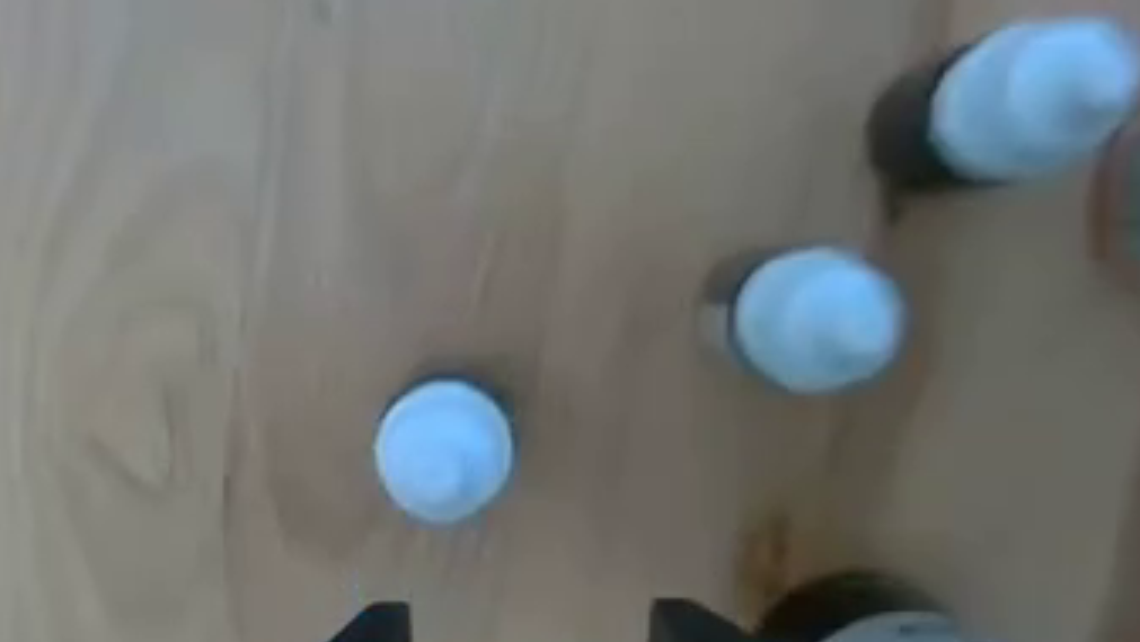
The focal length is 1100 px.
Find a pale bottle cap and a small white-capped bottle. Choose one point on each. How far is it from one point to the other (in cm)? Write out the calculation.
Pale bottle cap: pixel (448, 451), depth ≈ 14.3 cm
Small white-capped bottle: pixel (996, 116), depth ≈ 12.7 cm
Offset across the image ≈ 7.5 cm
Depth offset = 14.3 - 12.7 = 1.6 cm
Straight-line distance = sqrt(offset across the image^2 + depth offset^2) = sqrt(7.5^2 + 1.6^2) = 7.7 cm
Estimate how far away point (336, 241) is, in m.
0.170
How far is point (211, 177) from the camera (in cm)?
16.9
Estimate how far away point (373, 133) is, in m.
0.166
